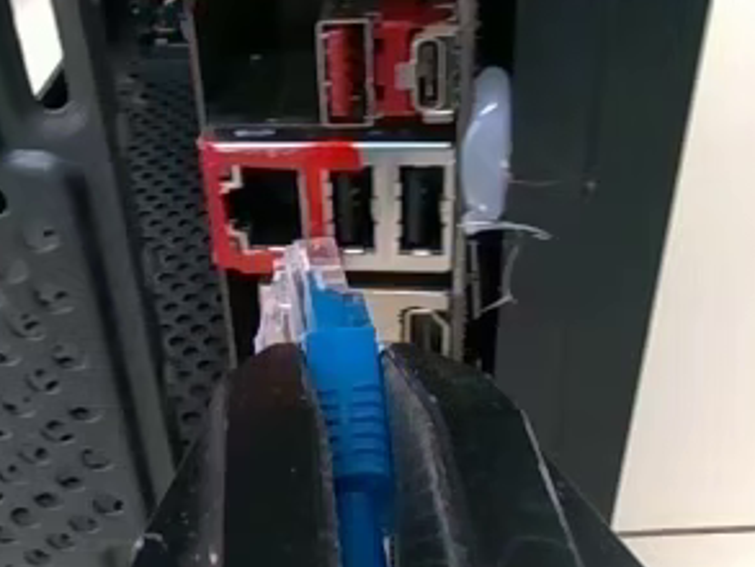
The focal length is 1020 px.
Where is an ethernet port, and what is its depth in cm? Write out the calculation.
Pixel: (264, 197)
Edges: (261, 170), (266, 247)
Size in the image = sqrt((266 - 261)**2 + (247 - 170)**2) = 77 px
True size ~ 1.0 cm
Distance = focal length * true size / size in the image = 1020 * 1.0 / 77 = 13.2 cm
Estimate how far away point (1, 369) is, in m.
0.151
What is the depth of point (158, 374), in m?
0.149
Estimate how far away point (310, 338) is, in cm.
10.1
